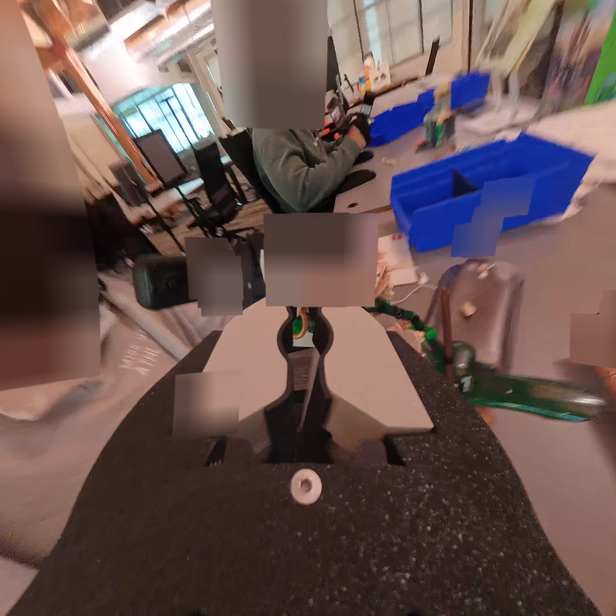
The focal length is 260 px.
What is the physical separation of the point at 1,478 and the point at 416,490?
38.4cm

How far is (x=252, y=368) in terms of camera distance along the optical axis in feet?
0.258

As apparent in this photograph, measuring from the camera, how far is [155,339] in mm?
379

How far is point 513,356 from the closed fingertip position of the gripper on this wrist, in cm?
32.9

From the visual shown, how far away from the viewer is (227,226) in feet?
12.077

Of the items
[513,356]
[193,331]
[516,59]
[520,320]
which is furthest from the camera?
[516,59]

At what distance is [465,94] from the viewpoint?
1.300 m

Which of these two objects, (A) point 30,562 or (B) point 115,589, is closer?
(B) point 115,589

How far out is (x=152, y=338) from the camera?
14.82 inches

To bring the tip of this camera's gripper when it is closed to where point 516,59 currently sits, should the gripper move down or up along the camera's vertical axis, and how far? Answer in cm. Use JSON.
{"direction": "up", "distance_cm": 70.5}

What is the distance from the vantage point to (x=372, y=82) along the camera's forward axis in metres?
3.227

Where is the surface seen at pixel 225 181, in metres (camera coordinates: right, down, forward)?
(-0.877, -1.340, 2.744)

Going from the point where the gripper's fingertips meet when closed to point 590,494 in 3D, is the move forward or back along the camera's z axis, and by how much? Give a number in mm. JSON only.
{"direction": "forward", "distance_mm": 80}

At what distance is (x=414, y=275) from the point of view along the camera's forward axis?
501 mm

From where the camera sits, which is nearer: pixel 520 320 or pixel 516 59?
pixel 520 320

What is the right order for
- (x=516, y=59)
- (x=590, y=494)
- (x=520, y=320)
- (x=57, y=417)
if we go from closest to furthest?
(x=590, y=494)
(x=57, y=417)
(x=520, y=320)
(x=516, y=59)

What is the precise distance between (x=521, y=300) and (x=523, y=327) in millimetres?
52

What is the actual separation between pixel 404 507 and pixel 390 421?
20 millimetres

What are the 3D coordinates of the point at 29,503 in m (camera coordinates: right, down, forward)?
(-0.263, 0.184, 0.244)

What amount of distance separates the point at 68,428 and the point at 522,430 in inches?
18.95

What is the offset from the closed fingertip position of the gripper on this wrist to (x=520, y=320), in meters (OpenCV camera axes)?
(0.299, 0.028, 0.219)

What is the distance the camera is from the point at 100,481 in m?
0.053

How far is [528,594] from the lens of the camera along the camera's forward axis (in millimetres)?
38

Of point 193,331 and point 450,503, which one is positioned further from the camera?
point 193,331

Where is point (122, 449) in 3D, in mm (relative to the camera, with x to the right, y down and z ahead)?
(-42, 32, 58)

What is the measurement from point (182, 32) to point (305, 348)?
20.772 ft

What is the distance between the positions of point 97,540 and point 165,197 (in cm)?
300.0
